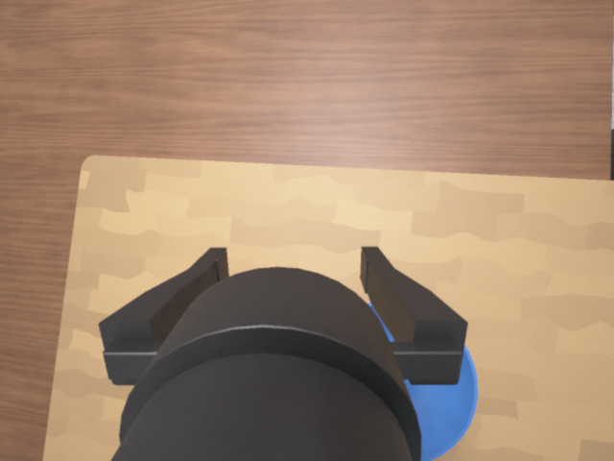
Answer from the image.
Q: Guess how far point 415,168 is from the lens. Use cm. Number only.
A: 33.7
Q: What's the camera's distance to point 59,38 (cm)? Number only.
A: 42.1
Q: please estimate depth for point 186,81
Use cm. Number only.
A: 38.7
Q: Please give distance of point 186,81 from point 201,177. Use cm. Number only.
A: 12.0
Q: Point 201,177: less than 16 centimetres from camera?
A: No
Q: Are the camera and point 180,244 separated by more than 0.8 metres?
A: No
